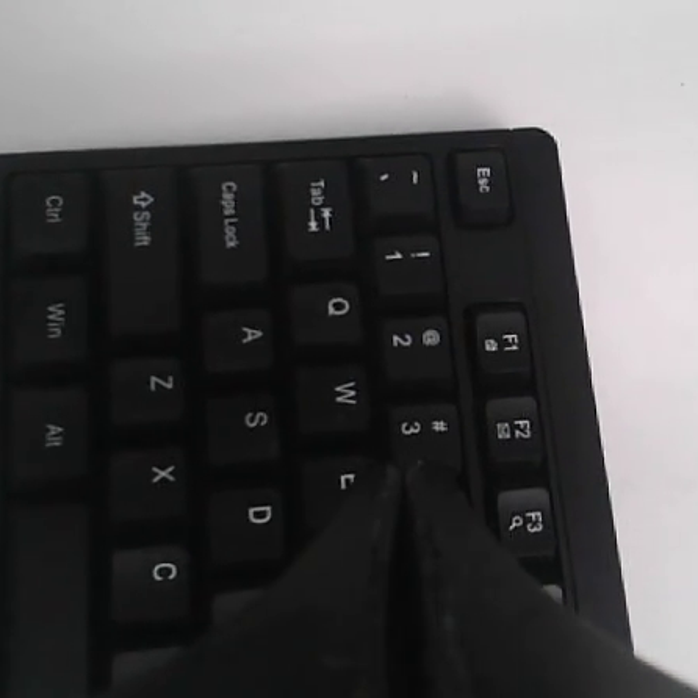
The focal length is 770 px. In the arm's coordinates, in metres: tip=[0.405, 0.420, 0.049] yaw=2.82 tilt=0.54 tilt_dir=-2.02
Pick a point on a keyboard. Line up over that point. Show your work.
Keyboard: pixel (80, 343)
Spot straight below the gripper: (376, 538)
Gap right in the picture ≈ -0.063 m
Gap up in the picture ≈ 0.040 m
Picture right, in the arm's axes = (cos(yaw), sin(yaw)) = (cos(2.82), sin(2.82)) = (-0.949, 0.316)
Picture up, in the arm's axes = (-sin(yaw), cos(yaw)) = (-0.316, -0.949)
Move = gap right · picture right + gap up · picture up = -0.063 · (-0.949, 0.316) + 0.040 · (-0.316, -0.949) = (0.047, -0.058) m
Goal = tip + move = (0.405, 0.420) + (0.047, -0.058) = (0.452, 0.362) m
Distance to move = √(0.047² + (-0.058)²) = 0.075 m
Lined up before moving (within 0.02 m)? 0.075 ≥ 0.02, so no
